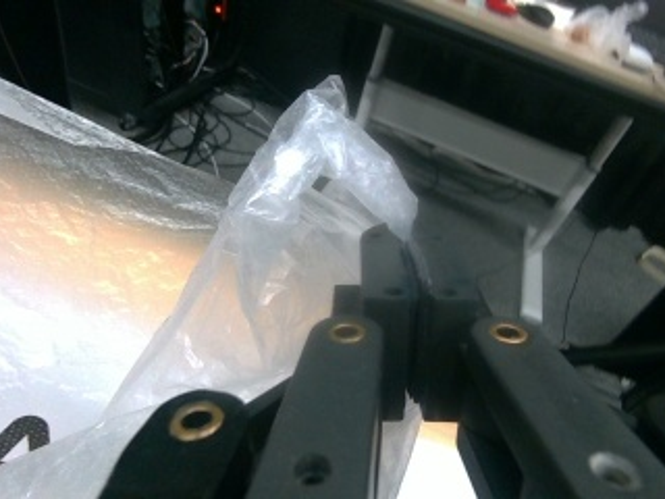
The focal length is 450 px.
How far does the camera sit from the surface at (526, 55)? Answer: about 0.78 m
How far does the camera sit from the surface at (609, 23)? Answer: about 0.91 m
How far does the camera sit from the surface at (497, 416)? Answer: about 0.06 m
